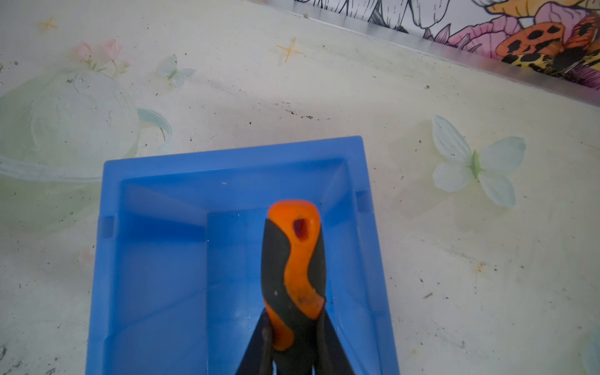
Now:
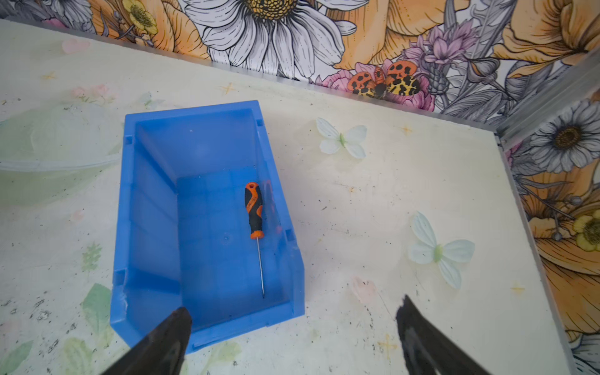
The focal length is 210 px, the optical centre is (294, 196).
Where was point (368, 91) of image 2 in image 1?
[538, 60]
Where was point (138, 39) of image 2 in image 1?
out of view
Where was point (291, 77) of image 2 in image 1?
[393, 25]
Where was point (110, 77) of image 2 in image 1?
[122, 26]
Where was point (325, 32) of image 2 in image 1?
out of view
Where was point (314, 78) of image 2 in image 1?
[437, 29]
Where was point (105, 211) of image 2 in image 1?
hidden
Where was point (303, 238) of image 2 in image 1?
hidden
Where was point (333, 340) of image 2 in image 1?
out of view
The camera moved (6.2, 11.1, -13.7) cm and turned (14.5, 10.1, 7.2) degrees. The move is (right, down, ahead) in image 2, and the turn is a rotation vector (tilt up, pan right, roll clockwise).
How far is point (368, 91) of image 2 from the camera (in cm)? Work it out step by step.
In image 1: (538, 60)
Lens distortion: small, but non-square pixels can throw off triangulation
Estimated depth ~ 48.4 cm
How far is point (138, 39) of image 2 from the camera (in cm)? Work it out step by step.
In image 1: out of view, so can't triangulate
Estimated depth ~ 47.8 cm
